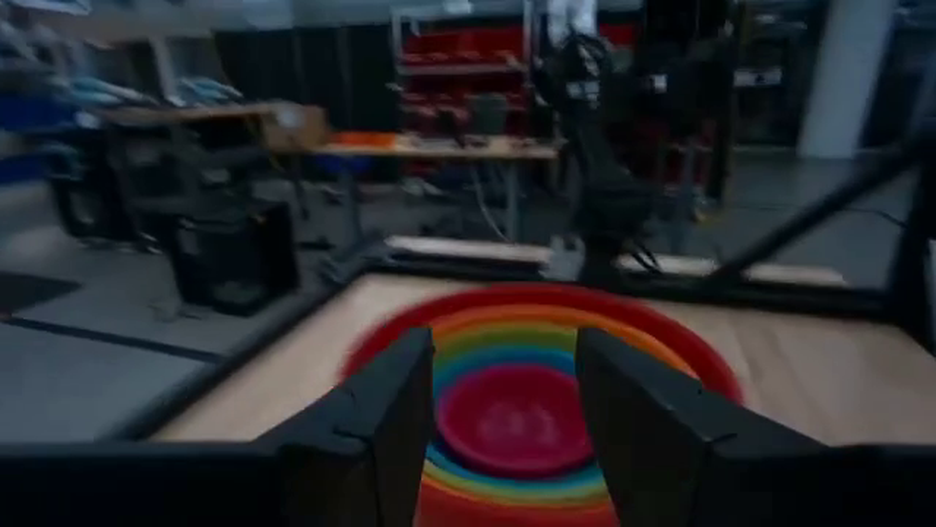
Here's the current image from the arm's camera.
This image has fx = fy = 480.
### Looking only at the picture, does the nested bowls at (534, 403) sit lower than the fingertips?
Yes

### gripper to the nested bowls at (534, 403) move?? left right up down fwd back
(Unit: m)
Right by 0.038 m, down by 0.169 m and forward by 0.214 m

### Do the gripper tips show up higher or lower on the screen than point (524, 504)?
Higher

